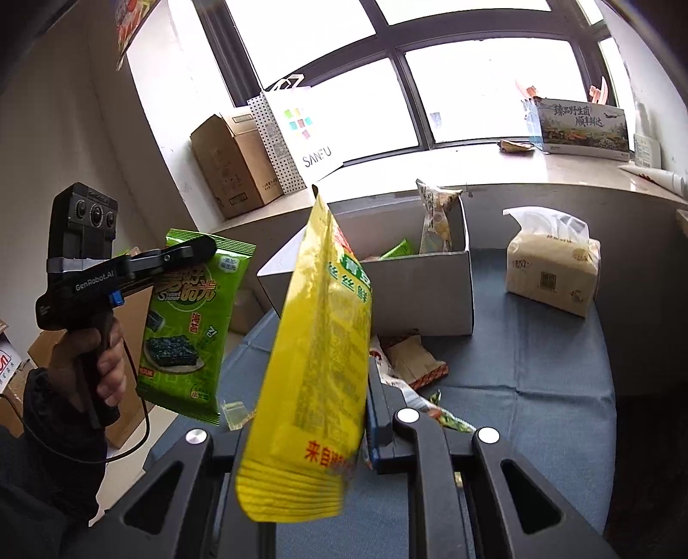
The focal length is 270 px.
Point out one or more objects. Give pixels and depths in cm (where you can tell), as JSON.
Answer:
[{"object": "printed box", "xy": [580, 124]}, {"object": "yellow snack pouch", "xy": [318, 377]}, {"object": "tissue pack", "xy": [551, 266], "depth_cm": 25.1}, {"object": "brown carton", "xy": [235, 167], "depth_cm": 79.0}, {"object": "white SANFU bag", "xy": [301, 133], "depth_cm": 83.4}]

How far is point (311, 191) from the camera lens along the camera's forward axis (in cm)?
77.5

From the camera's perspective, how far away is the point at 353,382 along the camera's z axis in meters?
0.084

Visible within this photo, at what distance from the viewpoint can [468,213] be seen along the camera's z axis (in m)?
0.418

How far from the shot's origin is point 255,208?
87.9 cm

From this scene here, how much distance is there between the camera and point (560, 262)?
23.7 centimetres

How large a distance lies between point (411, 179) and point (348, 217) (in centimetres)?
17.1

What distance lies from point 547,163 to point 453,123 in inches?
20.01

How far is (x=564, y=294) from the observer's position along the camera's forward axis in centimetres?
24.7

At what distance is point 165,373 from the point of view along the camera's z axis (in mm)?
171

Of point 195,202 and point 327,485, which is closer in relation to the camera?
point 327,485

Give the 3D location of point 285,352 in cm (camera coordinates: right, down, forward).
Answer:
(-1.3, 1.3, 6.2)

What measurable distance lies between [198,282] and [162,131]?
3.145 ft

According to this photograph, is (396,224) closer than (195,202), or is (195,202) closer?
(396,224)

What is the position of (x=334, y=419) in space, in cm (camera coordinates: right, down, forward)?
(-0.1, 3.5, 7.0)

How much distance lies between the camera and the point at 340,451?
0.229ft

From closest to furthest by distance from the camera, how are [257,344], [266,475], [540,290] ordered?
[266,475] < [540,290] < [257,344]

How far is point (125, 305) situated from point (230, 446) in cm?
95.2
